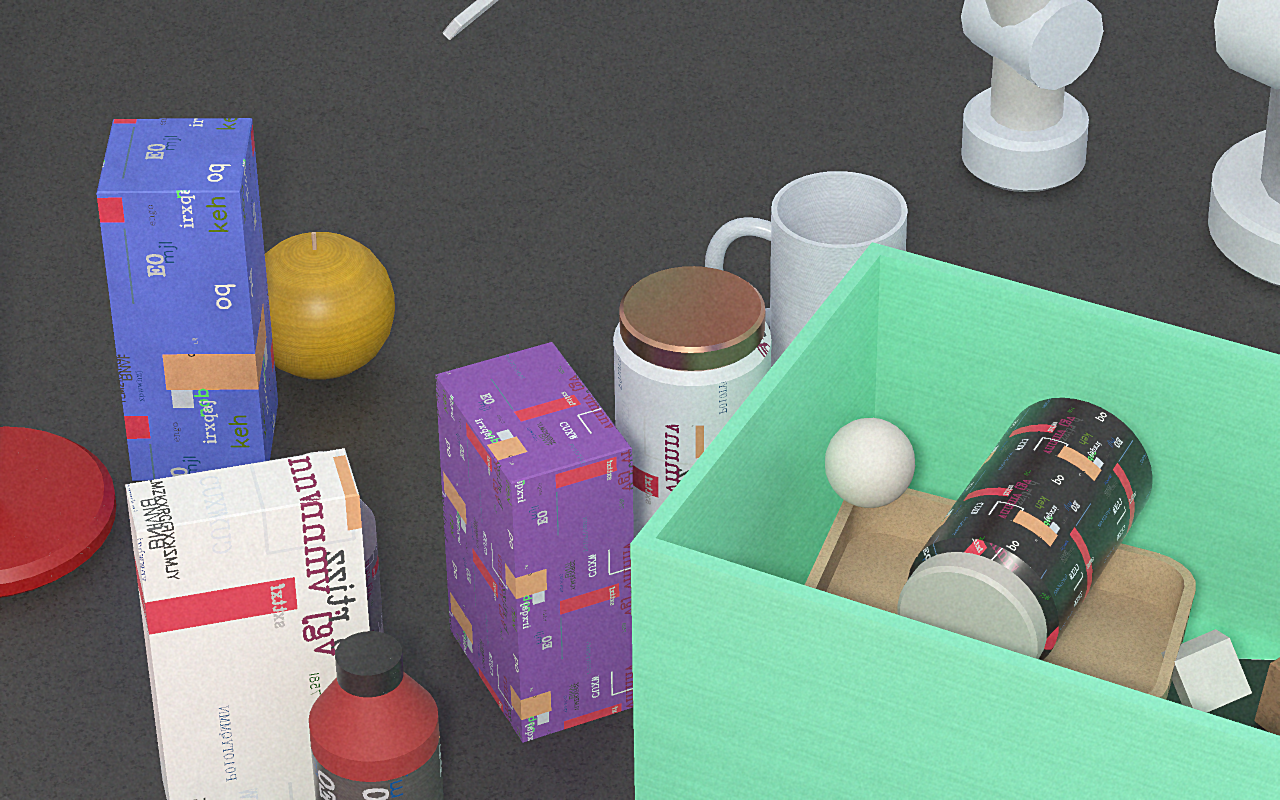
[request] Exceeds 3.5 centimetres in width: the jar at 1032,529?
[reply] Yes
[request] Not the length, the width: how wide is the cube at 1208,672?
[reply] 3 centimetres
[request] Say how far the cube at 1208,672 is from the bottle at 374,727.
[reply] 38 centimetres
